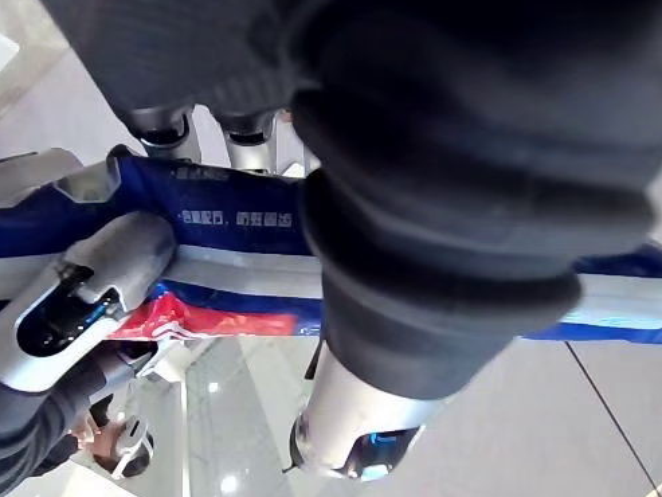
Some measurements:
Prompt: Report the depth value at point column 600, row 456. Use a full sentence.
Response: By my estimate, point column 600, row 456 is 36.5 inches from the camera.

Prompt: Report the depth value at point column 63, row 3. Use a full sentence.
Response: By my estimate, point column 63, row 3 is 2.8 inches from the camera.

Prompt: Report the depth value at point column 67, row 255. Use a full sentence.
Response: By my estimate, point column 67, row 255 is 3.5 inches from the camera.

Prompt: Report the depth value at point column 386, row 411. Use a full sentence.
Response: By my estimate, point column 386, row 411 is 4.3 inches from the camera.

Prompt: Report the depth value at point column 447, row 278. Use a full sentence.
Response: By my estimate, point column 447, row 278 is 3.0 inches from the camera.

